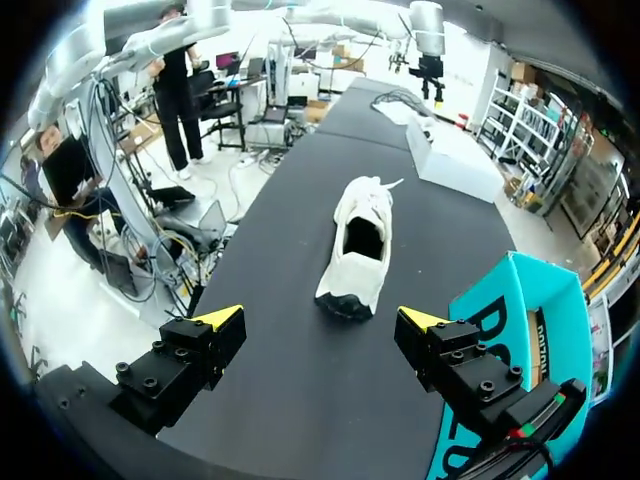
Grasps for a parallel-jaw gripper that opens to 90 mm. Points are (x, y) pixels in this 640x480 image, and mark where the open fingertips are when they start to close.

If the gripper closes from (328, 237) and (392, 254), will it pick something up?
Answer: Yes

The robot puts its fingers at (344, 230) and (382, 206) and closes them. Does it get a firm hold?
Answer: No

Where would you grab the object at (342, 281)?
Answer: [[334, 215], [392, 230]]

